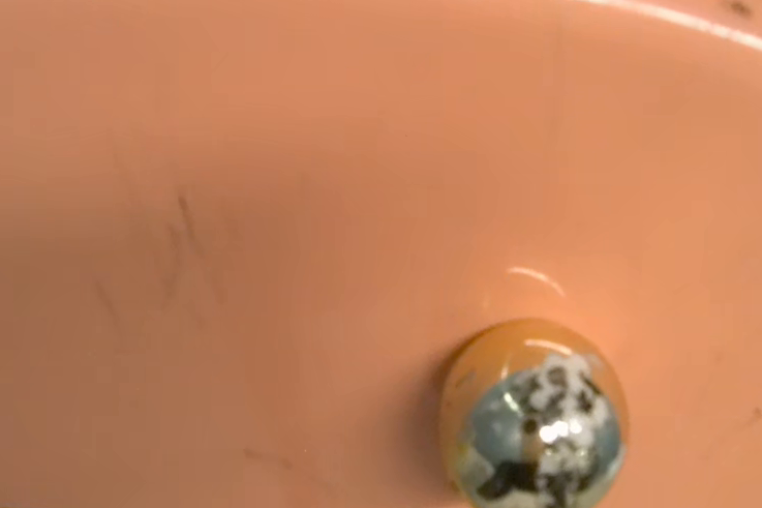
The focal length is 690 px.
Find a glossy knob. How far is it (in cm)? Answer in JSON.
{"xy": [535, 414], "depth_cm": 7.3}
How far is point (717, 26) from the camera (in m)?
0.063
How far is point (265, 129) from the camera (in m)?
0.063
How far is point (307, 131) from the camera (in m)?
0.064
